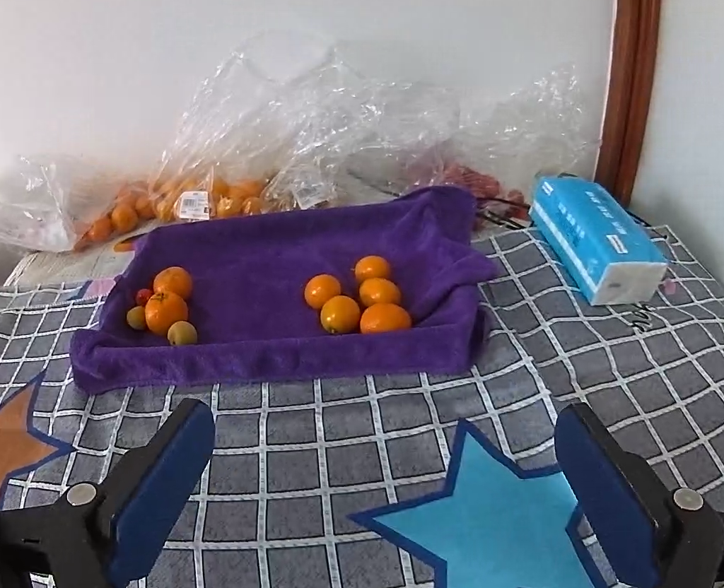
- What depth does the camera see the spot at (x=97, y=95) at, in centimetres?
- 51.9 cm
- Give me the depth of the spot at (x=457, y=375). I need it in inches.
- 13.2 in
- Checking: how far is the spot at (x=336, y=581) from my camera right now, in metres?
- 0.215 m
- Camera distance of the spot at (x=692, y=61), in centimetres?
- 39.9 cm
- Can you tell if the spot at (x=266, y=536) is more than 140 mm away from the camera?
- yes
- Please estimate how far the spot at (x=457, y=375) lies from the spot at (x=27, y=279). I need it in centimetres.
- 57.2 cm
